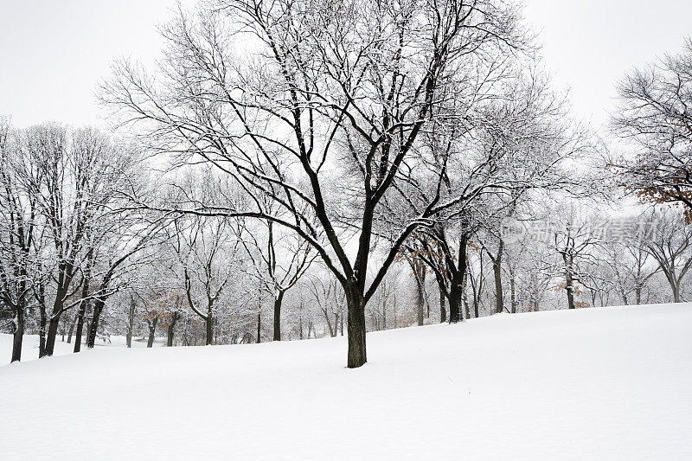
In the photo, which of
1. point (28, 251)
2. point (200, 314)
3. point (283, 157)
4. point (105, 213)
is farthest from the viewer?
point (200, 314)

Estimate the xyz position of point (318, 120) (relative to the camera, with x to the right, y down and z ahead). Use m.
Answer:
(-0.78, -3.15, 10.34)

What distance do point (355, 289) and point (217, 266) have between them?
889 inches

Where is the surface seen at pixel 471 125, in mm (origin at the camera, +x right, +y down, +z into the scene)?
(3310, -2752, 9492)

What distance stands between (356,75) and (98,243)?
13.1m

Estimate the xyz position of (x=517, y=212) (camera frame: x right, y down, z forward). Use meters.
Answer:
(7.50, -0.79, 15.76)

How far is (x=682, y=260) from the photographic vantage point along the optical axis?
124 feet

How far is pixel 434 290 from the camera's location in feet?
148

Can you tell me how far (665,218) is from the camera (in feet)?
97.3

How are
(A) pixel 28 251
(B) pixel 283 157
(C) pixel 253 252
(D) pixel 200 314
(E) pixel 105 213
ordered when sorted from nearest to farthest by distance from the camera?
(E) pixel 105 213
(B) pixel 283 157
(A) pixel 28 251
(D) pixel 200 314
(C) pixel 253 252

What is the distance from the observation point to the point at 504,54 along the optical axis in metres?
9.97

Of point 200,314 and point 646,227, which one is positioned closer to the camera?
point 200,314

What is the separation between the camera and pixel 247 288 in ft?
91.9

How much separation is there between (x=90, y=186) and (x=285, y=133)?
41.5 feet

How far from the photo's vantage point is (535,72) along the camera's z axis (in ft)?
46.8

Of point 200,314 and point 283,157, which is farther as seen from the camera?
point 200,314

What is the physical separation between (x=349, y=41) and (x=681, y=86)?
14009 millimetres

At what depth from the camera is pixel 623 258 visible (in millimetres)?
37125

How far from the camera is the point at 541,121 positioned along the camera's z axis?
45.9 feet

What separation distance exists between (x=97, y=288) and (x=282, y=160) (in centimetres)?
2146

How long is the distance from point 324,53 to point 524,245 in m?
26.6

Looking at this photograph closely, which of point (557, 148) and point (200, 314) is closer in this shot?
point (557, 148)

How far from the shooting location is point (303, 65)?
8.59 m
